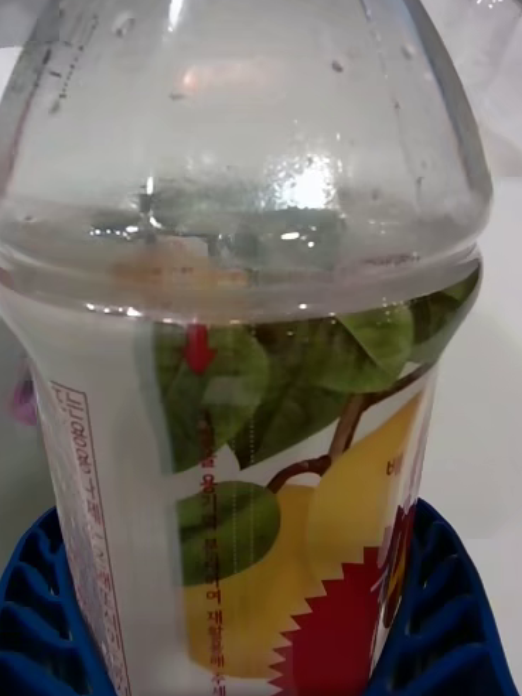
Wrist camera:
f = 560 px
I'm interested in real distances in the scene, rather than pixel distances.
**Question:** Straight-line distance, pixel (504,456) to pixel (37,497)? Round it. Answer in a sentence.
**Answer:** The real-world distance between pixel (504,456) and pixel (37,497) is approximately 37 cm.

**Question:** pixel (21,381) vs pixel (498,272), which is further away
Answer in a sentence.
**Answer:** As for pixel (21,381) and pixel (498,272), the farther away is pixel (498,272).

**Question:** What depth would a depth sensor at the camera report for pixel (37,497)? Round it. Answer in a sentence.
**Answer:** From where the picture was taken, pixel (37,497) is about 32 cm away.

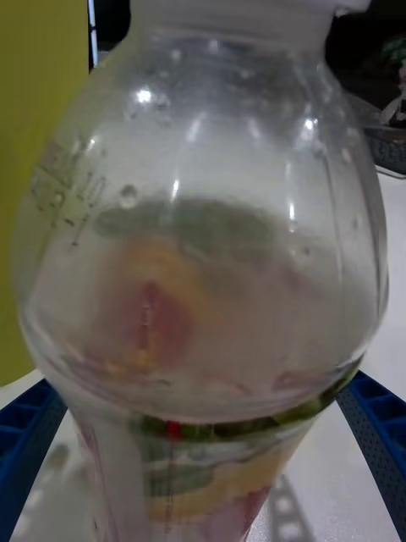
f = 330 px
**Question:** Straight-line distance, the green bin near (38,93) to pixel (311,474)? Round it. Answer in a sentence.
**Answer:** The real-world distance between the green bin near (38,93) and pixel (311,474) is approximately 22 cm.

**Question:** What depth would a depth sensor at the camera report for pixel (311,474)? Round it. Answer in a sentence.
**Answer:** From where the picture was taken, pixel (311,474) is about 17 cm away.

